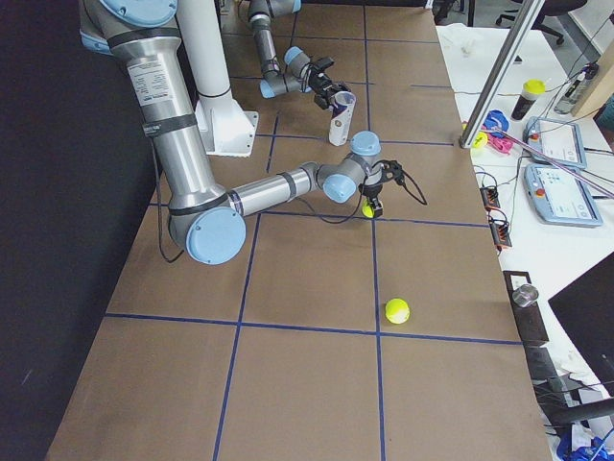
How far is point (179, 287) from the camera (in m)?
1.091
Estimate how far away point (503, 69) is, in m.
1.146
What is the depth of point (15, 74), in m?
0.737
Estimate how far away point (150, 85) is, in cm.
58.4
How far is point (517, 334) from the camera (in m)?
1.011
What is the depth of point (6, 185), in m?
0.748
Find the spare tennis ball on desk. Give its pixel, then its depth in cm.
(482, 139), 155.0 cm
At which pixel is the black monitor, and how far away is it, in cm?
(583, 309), 89.4 cm
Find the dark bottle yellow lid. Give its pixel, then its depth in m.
(531, 88), 1.562 m
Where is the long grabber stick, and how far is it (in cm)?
(566, 168), 148.6 cm
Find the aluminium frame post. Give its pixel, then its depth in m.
(528, 16), 1.016 m
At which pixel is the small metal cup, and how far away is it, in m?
(524, 295), 1.083 m
